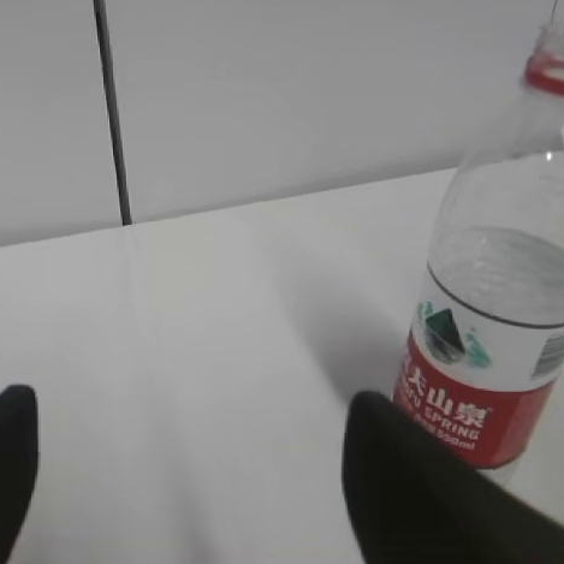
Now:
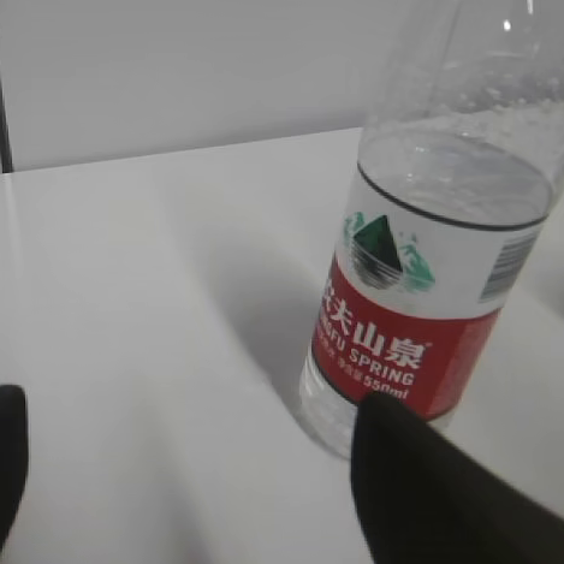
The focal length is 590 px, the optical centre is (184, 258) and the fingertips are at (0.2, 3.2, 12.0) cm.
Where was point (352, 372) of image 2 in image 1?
[427, 425]
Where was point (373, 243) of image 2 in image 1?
[440, 328]
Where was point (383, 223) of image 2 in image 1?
[447, 314]
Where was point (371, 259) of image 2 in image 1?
[439, 340]
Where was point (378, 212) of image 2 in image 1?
[443, 305]
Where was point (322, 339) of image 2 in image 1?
[402, 395]
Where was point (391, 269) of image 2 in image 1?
[455, 350]
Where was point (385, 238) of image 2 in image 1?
[450, 326]
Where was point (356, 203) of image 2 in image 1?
[427, 294]
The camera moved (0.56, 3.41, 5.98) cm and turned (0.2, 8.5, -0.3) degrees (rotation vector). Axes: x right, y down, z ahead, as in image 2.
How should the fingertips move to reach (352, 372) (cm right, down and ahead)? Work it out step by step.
Match in image 1: (427, 425)
Lens distortion: small
With the camera's turn undone = (427, 425) rotated by (-0.2, -8.5, 0.3) degrees = (329, 420)
Shift in y = 420 - 372 = 48 px
Pixels from centre = 420 - 258 = 162 px
Depth = (focal length * move down - pixels from centre * move ahead) / shift = (590 * 3.41 - 162 * 5.98) / 48 = (2011.9 - 968.76) / 48 = 1043.14 / 48 = 21.7 cm
Right of the camera = (x - centre x) * depth / focal length = (352 - 184) * 21.7 / 590 = 6.2 cm
Down from the camera = (y - centre y) * depth / focal length = (372 - 258) * 21.7 / 590 = 4.2 cm
From the fingertips = (right, down, depth) - fingertips = (6.2, 4.2, 21.7) - (0.2, 3.2, 12.0) = (6.0, 1.0, 9.7) cm
Between the fingers? no
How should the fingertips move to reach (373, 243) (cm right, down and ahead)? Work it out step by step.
Match in image 1: (440, 328)
Lens distortion: small
With the camera's turn undone = (440, 328) rotated by (-0.2, -8.5, 0.3) degrees = (341, 328)
Shift in y = 328 - 243 = 85 px
Pixels from centre = 328 - 258 = 70 px
Depth = (focal length * move down - pixels from centre * move ahead) / shift = (590 * 3.41 - 70 * 5.98) / 85 = (2011.9 - 418.6) / 85 = 1593.3 / 85 = 18.7 cm
Right of the camera = (x - centre x) * depth / focal length = (373 - 184) * 18.7 / 590 = 6.0 cm
Down from the camera = (y - centre y) * depth / focal length = (243 - 258) * 18.7 / 590 = -0.5 cm
From the fingertips = (right, down, depth) - fingertips = (6.0, -0.5, 18.7) - (0.2, 3.2, 12.0) = (5.8, -3.7, 6.7) cm
Between the fingers? no
